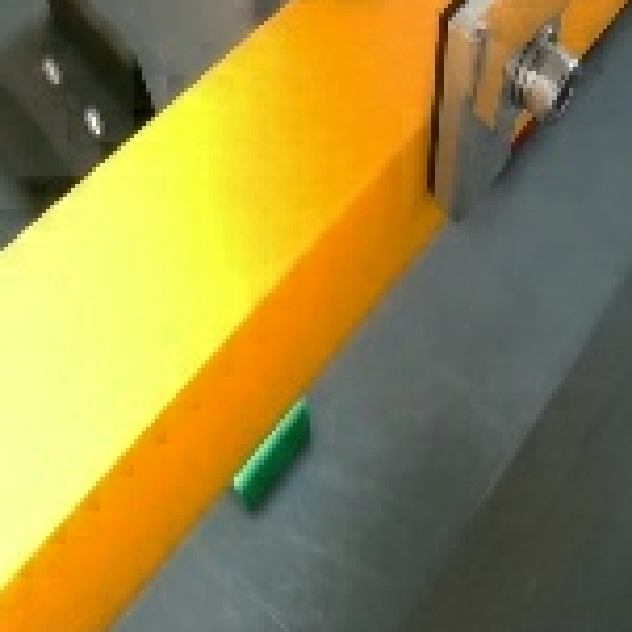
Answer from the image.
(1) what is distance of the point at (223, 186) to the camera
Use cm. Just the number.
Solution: 12.6
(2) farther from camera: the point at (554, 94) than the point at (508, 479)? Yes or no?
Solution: No
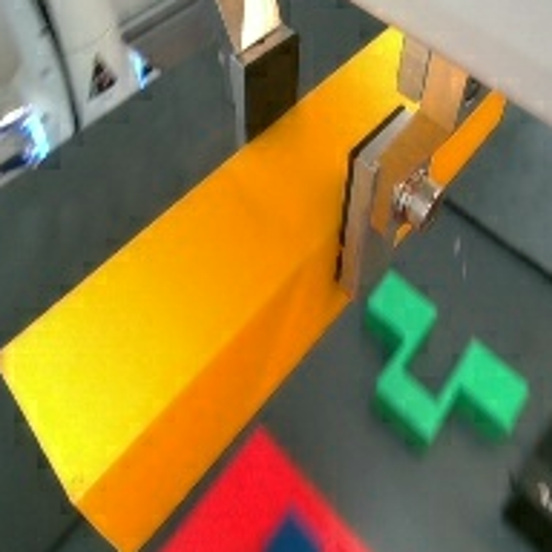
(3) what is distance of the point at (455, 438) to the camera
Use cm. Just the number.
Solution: 42.6
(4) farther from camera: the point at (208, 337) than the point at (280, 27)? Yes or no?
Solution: No
